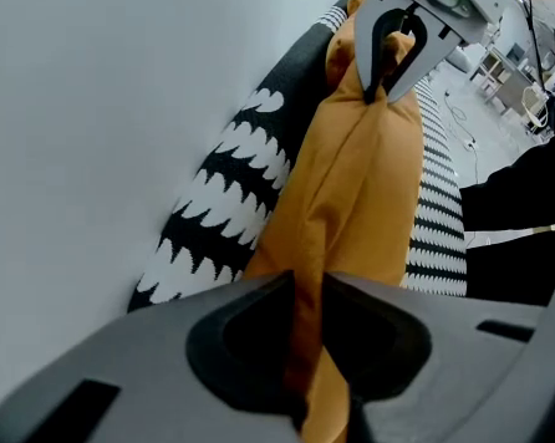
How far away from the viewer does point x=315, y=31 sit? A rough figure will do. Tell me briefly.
The camera is 27 centimeters from point x=315, y=31.
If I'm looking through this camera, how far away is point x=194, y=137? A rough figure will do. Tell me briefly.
15 centimeters or so.
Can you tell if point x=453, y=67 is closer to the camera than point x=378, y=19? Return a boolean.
False
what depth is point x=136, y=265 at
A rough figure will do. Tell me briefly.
It's 13 centimeters away.
